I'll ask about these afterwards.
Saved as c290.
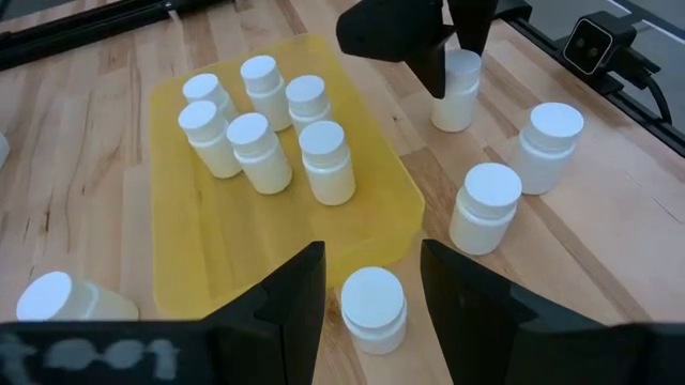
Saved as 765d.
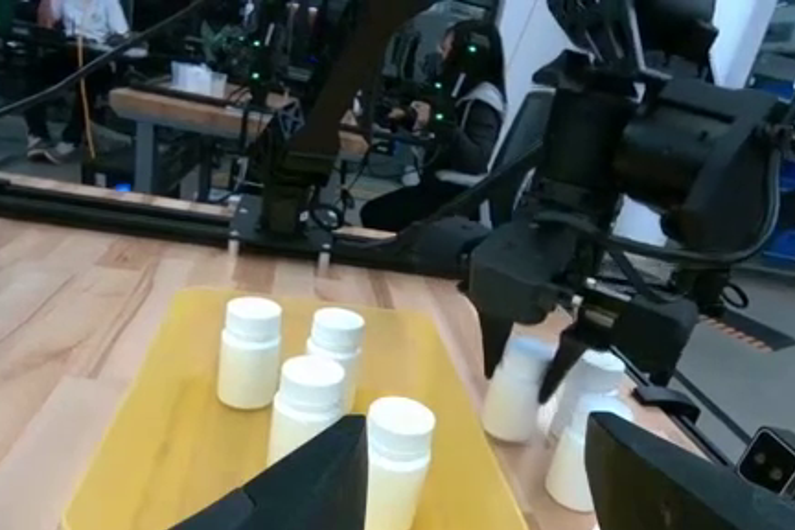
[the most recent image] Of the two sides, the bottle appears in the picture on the left.
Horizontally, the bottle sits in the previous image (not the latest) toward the right.
